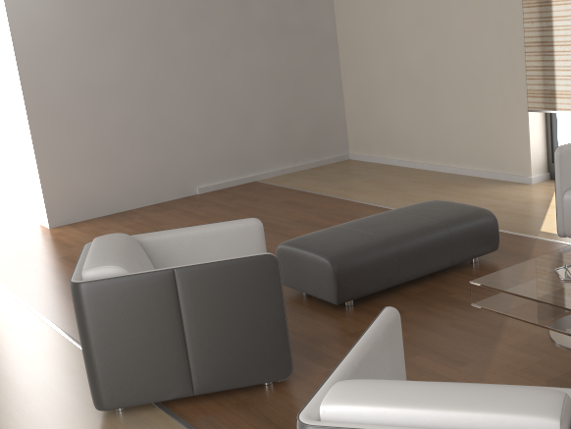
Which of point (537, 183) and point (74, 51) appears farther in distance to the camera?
point (74, 51)

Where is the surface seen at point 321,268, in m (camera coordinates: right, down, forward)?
(0.20, 0.31, 4.93)

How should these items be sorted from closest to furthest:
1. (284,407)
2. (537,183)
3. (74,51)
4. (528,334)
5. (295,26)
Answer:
(284,407), (528,334), (537,183), (74,51), (295,26)

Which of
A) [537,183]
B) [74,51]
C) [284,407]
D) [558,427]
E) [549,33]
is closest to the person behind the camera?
[558,427]

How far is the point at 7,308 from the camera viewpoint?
5.81 meters

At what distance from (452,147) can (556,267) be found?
13.3 ft

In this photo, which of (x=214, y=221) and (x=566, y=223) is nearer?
(x=566, y=223)

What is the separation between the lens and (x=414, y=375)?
13.1 ft

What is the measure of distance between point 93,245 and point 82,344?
0.56 m

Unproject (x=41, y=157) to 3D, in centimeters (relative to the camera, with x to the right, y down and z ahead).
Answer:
(-217, -50, 794)

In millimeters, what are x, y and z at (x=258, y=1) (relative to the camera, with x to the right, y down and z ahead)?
(-267, -2146, 8865)

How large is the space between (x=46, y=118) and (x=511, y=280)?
506 cm

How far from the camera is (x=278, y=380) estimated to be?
158 inches

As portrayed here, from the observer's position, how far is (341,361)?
8.54 feet

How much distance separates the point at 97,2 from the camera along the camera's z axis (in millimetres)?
8019

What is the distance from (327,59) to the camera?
30.8 ft

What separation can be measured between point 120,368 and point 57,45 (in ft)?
15.5

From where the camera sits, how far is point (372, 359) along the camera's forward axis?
8.92 ft

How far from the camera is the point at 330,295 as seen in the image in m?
4.92

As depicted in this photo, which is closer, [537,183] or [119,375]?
[119,375]

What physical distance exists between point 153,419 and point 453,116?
5.09 meters

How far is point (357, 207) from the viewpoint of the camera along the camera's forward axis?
24.2ft

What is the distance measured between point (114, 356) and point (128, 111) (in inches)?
187
